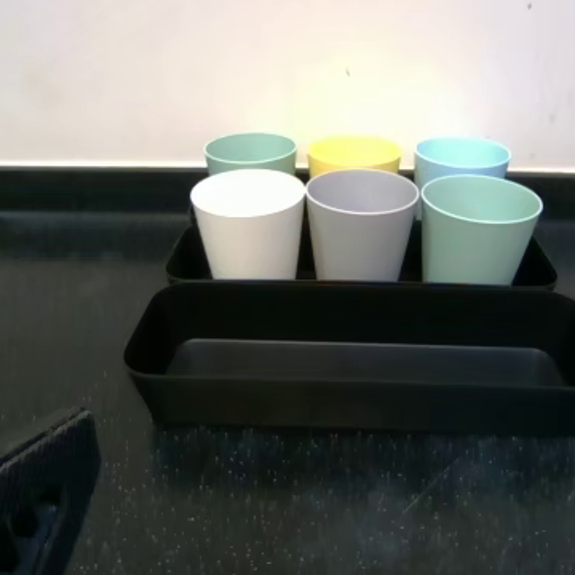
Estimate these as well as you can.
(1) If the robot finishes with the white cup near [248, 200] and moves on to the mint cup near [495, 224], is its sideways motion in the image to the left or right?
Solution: right
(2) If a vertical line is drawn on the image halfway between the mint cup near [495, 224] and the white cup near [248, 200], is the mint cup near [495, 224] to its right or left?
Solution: right
